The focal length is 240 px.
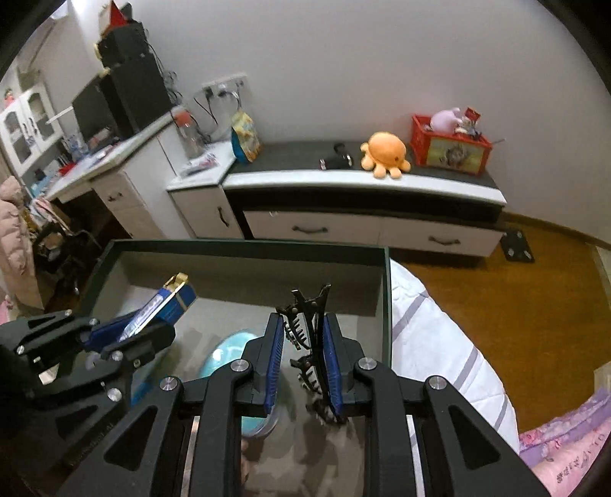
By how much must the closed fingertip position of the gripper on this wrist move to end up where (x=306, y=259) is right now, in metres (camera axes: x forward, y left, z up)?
(0.040, -0.002, 0.038)

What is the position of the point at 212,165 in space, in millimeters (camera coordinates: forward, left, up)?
(931, 396, 430)

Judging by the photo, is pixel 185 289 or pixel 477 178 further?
pixel 477 178

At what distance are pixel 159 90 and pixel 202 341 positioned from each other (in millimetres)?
1212

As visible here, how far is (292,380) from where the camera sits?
152 millimetres

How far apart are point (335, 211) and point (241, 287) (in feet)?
2.489

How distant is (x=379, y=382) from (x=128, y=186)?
103.5 centimetres

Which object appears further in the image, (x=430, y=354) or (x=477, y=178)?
(x=477, y=178)

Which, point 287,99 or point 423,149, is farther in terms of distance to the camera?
point 287,99

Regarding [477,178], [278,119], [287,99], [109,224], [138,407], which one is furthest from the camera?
[109,224]

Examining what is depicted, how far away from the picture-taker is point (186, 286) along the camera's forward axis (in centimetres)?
14.7

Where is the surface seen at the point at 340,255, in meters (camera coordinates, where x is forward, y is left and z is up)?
(0.160, -0.026, 0.004)

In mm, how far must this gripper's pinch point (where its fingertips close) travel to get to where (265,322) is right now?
63

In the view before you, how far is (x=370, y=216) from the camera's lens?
0.882 meters

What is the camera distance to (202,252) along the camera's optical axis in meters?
0.187

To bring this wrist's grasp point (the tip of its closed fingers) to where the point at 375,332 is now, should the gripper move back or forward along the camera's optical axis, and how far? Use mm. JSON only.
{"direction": "forward", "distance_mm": 24}

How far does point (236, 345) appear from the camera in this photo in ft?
0.458

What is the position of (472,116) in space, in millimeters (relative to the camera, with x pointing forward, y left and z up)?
(684, -763, 646)

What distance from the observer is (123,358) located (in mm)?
87

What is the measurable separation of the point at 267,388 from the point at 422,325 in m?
0.141

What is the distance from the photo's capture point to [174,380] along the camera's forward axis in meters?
0.062

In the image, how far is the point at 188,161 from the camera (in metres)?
1.034

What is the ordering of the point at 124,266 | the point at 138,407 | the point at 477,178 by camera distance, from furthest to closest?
the point at 477,178 > the point at 124,266 > the point at 138,407

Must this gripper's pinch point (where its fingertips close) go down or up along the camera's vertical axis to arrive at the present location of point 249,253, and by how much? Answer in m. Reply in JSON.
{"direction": "up", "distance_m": 0.043}

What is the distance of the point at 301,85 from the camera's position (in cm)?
81.4

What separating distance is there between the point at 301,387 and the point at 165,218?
42.17 inches

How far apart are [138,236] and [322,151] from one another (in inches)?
39.72
